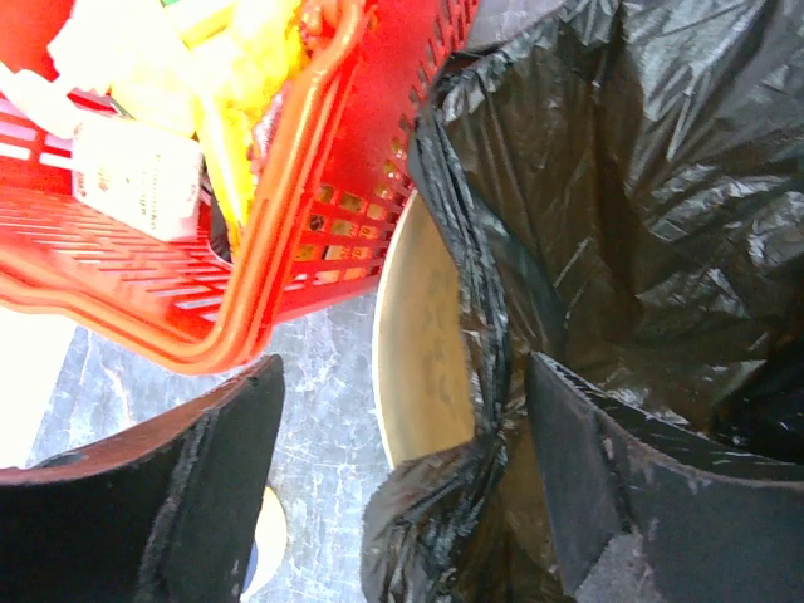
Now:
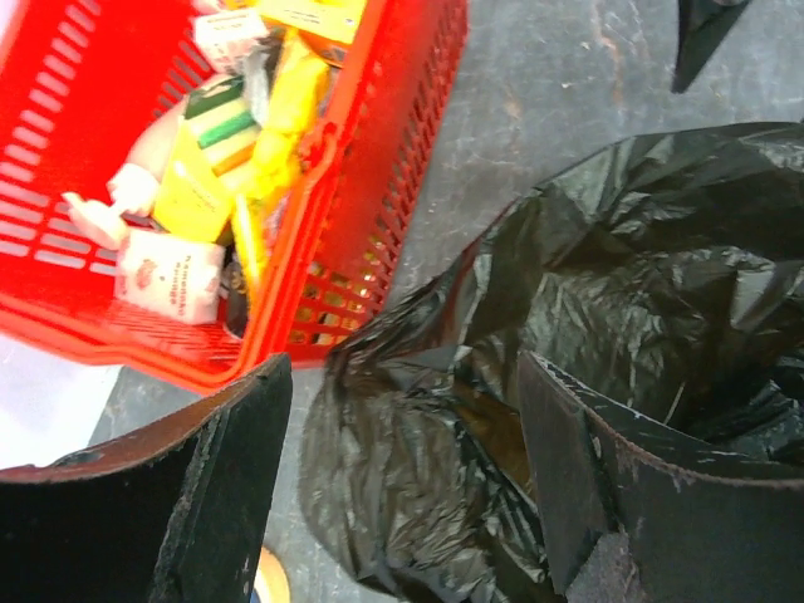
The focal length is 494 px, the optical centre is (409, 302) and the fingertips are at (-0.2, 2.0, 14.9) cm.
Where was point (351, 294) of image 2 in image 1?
[363, 218]
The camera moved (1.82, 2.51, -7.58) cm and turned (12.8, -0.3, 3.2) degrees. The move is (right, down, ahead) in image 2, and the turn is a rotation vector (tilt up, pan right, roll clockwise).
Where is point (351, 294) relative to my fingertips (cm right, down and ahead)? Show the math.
Same point in image 1: (363, 218)
Lens distortion: small
Corrected for the turn = (363, 218) rotated by (-12.8, 0.3, -3.2) degrees = (365, 332)
Disparity in y = 332 - 294 = 38 px
Pixels from centre = 332 - 302 = 30 px
Depth = (focal length * move down - pixels from centre * move ahead) / disparity = (494 * 2.51 - 30 * (-7.58)) / 38 = (1239.94 - (-227.4)) / 38 = 1467.34 / 38 = 38.6 cm
Right of the camera = (x - centre x) * depth / focal length = (351 - 409) * 38.6 / 494 = -4.5 cm
Down from the camera = (y - centre y) * depth / focal length = (294 - 302) * 38.6 / 494 = -0.6 cm
From the fingertips = (right, down, depth) - fingertips = (-4.5, -0.6, 38.6) - (-0.2, 2.0, 14.9) = (-4.3, -2.6, 23.7) cm
If I closed now, would that point be between the fingertips? no
